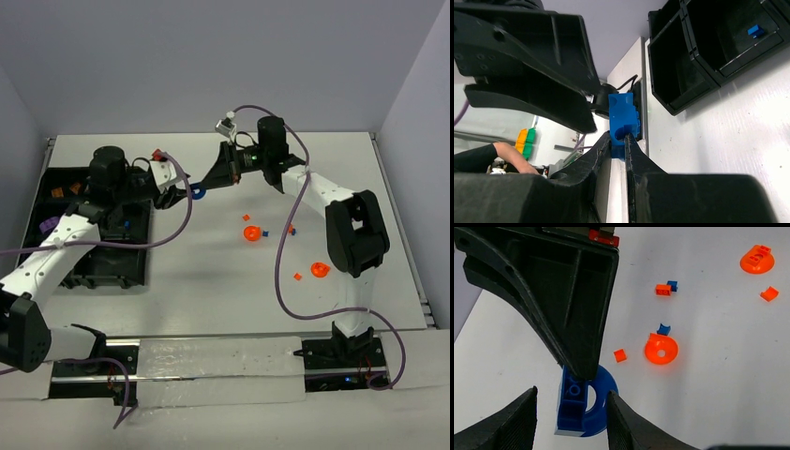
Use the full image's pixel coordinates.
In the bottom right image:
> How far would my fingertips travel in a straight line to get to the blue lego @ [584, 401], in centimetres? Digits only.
1.6
